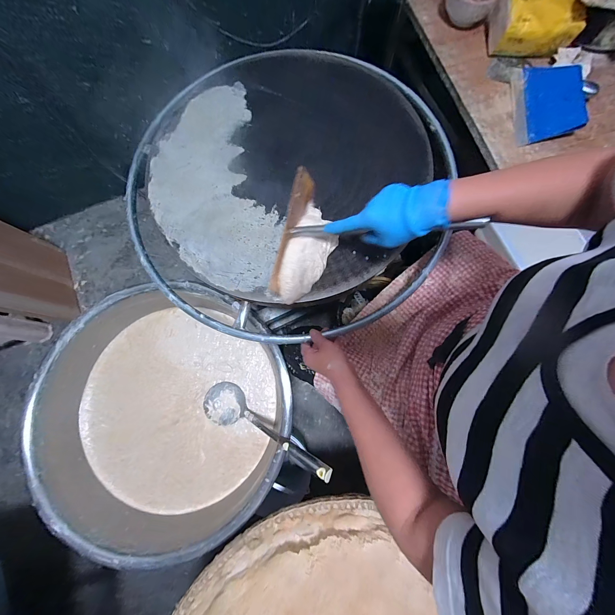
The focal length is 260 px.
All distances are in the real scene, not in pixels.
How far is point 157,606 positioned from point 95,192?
1.52 meters

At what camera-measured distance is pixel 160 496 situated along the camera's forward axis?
0.64 meters

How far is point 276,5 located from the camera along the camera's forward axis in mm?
797

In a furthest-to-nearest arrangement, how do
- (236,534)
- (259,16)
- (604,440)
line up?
(259,16) → (236,534) → (604,440)

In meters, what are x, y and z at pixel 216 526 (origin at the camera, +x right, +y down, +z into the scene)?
(-0.199, 0.475, 0.572)

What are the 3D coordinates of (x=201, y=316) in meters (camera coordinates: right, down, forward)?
(-0.208, 0.018, 0.515)

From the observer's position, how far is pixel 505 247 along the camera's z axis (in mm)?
621

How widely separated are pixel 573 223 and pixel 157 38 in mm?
1108

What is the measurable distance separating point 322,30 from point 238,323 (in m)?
1.00

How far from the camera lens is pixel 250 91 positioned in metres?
0.58

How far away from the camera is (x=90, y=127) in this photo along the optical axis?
0.91 m

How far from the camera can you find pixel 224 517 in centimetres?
58.5

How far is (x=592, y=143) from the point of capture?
1.791ft

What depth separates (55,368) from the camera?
643 mm

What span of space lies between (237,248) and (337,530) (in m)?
0.60

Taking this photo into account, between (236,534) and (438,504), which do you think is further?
(236,534)

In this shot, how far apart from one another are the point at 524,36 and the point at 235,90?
0.63 meters

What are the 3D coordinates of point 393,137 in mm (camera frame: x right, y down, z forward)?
(180, -356, 553)

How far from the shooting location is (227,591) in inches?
19.90

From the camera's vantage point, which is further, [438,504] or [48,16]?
[48,16]

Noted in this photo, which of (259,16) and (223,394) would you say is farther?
(259,16)

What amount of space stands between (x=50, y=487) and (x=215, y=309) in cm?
52.3

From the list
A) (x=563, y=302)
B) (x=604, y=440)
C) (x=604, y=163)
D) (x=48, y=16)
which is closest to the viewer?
(x=604, y=440)
